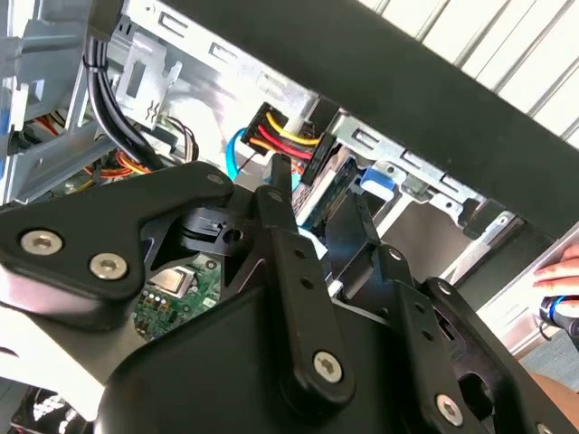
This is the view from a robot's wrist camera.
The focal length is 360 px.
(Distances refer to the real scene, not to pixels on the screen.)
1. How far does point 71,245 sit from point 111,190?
It comes to 0.022 m.
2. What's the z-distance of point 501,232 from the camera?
Its depth is about 0.172 m.
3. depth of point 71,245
That's 0.068 m.
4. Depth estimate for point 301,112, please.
It's roughly 0.154 m from the lens.
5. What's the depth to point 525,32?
It's 0.282 m away.
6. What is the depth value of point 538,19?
The depth is 0.277 m.
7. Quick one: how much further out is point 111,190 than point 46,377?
Depth difference is 0.022 m.
